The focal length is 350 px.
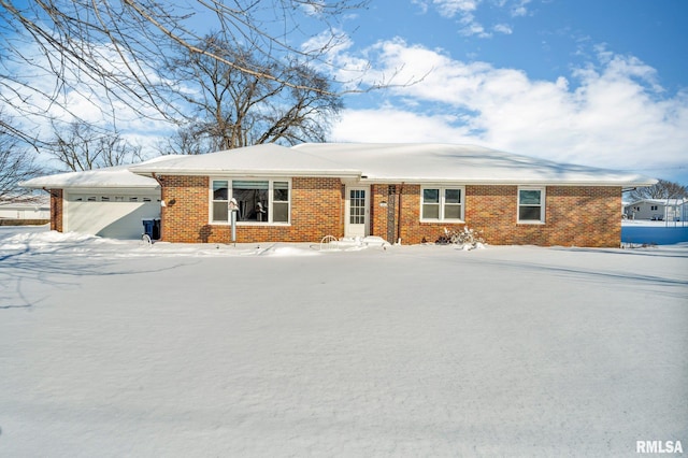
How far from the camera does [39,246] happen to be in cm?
1169

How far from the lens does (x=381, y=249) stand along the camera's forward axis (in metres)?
11.4

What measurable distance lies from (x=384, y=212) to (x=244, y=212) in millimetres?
5267

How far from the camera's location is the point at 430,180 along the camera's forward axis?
13.2 metres

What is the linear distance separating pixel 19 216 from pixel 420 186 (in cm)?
5441

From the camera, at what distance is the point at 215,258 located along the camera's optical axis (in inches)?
363

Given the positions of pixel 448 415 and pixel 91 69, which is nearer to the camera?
pixel 448 415

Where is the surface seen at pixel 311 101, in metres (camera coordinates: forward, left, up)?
(27.48, 2.54, 9.88)

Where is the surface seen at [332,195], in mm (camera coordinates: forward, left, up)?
(12562, 400, 1200)

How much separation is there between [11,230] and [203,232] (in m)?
18.5

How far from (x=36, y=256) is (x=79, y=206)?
336 inches

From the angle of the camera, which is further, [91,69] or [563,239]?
[563,239]

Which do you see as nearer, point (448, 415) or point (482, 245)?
point (448, 415)

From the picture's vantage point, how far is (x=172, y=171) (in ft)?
39.8

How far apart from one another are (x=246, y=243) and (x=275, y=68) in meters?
9.15

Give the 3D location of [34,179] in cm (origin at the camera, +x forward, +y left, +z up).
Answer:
(1616, 1409, 228)

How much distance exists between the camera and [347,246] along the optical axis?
11641mm

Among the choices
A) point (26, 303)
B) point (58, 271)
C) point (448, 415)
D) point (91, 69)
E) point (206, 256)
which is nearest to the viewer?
point (448, 415)

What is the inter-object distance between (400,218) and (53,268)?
10.5 meters

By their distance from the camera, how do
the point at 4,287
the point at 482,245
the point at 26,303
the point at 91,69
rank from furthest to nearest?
the point at 482,245
the point at 4,287
the point at 26,303
the point at 91,69

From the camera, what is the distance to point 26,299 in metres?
4.78

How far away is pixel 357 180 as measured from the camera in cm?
1349

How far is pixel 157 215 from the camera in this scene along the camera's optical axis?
674 inches
